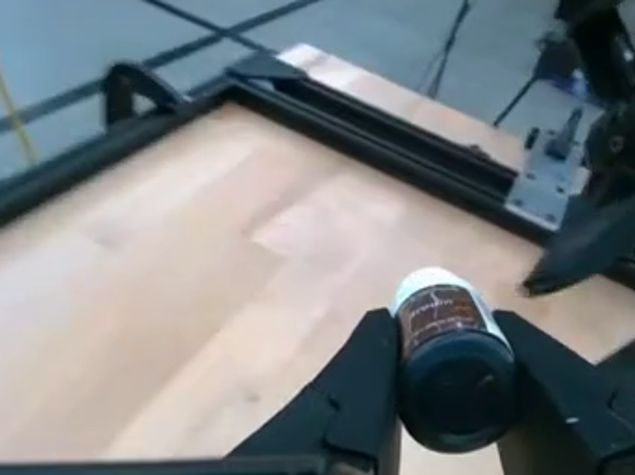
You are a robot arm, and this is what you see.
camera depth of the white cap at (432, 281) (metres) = 0.107
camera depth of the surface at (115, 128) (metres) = 0.485
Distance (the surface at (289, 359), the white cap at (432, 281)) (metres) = 0.272
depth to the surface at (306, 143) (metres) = 0.553
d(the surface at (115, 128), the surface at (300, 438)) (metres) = 0.461
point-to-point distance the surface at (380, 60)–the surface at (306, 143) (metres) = 2.320
